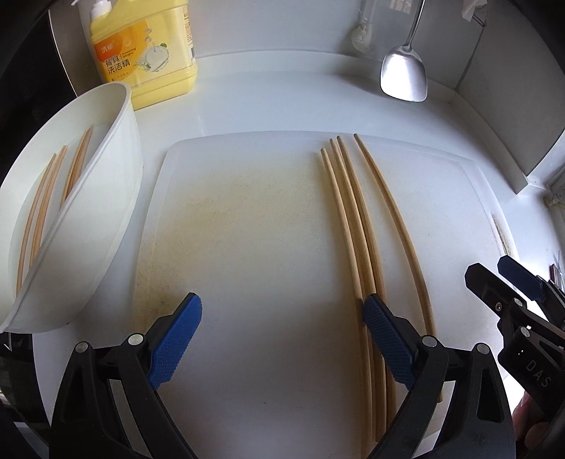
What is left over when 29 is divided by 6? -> A remainder of 5
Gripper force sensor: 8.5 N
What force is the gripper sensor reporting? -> The gripper force sensor reads 8.5 N.
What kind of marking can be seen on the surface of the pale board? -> It has faint yellowish-brown stains.
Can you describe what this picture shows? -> A black gripper with blue finger pads is over some wooden chopsticks on a stained white board, with a white bowl holding more chopsticks, a yellow bottle and a metal utensil nearby.
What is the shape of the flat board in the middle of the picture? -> Rectangular with rounded corners
Depth order question: does the spot at pixel [349, 337] come after the white cutting board near [247, 230] going away from the camera? Yes or no? -> No
camera to the white tub near [106, 212] distance pls -> It's 10.6 centimetres away.
